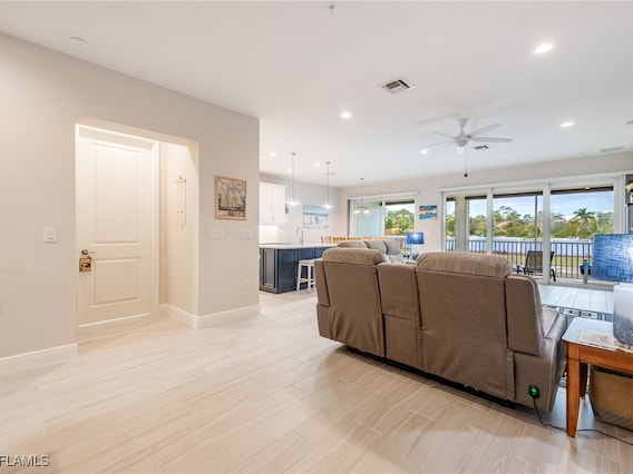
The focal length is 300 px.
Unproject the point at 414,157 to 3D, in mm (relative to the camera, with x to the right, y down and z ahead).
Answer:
(2067, -1675, 6341)

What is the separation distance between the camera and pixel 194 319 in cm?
376

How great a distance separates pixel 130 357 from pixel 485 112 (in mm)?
4910

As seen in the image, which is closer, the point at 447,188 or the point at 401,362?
the point at 401,362

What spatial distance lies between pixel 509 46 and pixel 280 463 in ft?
11.2

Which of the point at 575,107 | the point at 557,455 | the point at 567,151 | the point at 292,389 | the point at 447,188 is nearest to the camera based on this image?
the point at 557,455

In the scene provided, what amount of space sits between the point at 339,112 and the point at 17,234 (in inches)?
139

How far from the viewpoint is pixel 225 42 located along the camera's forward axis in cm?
259

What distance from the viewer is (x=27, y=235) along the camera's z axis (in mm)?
2658

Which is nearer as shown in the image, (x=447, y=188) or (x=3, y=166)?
(x=3, y=166)

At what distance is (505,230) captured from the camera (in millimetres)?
7438

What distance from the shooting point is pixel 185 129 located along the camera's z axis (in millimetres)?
3567

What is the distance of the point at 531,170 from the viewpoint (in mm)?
6839

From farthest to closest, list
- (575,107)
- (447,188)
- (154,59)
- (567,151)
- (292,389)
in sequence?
1. (447,188)
2. (567,151)
3. (575,107)
4. (154,59)
5. (292,389)

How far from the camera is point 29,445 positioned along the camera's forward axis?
1728 millimetres

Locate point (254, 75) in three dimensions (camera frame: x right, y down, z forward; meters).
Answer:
(-0.61, -1.63, 3.10)

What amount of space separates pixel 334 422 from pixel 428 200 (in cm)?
754

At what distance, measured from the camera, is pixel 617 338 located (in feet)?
5.41

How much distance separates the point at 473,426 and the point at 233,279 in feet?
10.1

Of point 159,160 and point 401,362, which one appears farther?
point 159,160

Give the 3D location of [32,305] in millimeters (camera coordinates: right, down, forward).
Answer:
(-2400, 583, 2692)

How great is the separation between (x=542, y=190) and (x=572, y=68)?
4.95 m

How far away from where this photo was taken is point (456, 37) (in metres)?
2.40
